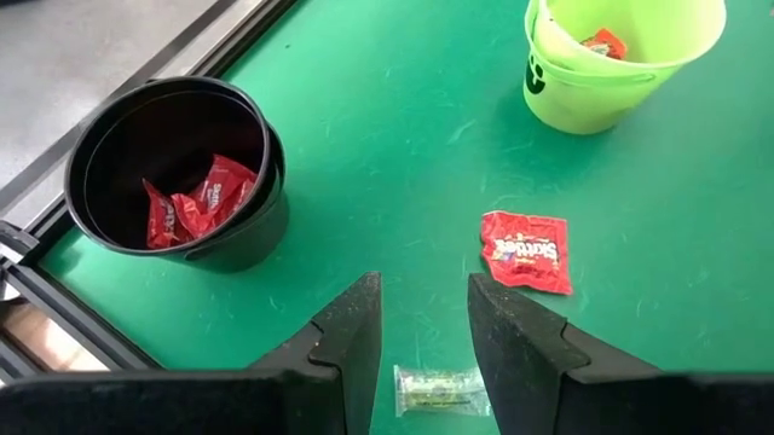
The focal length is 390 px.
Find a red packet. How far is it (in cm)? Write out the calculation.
Pixel: (525, 239)
Endpoints: (484, 247), (567, 257)
Span in the image = √((567 − 484)² + (257 − 247)²) = 84 px
Real span ≈ 7.7 cm
Depth = focal length × real span / span in the image = 390 × 7.7 / 84 = 35.8 cm
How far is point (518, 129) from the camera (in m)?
0.411
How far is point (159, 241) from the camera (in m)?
0.314
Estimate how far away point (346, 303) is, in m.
0.084
